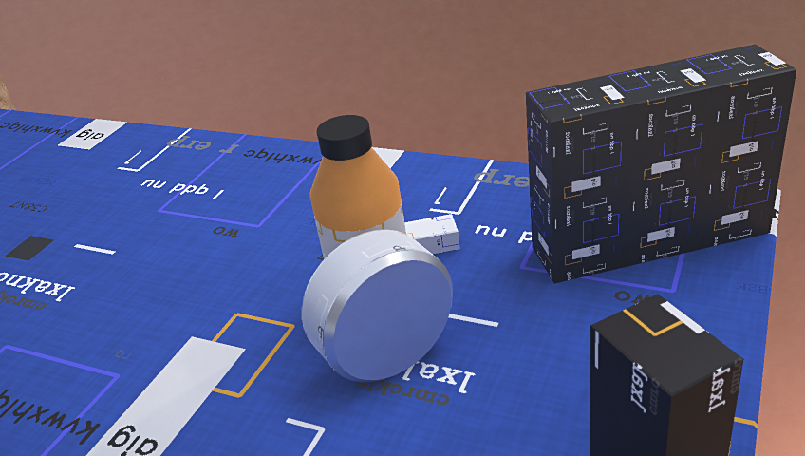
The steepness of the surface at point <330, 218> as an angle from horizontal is 90°.
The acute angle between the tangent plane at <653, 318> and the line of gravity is 90°.
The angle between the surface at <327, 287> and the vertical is 48°.
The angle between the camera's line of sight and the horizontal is 34°.
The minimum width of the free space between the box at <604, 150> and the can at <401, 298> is 79 millimetres.
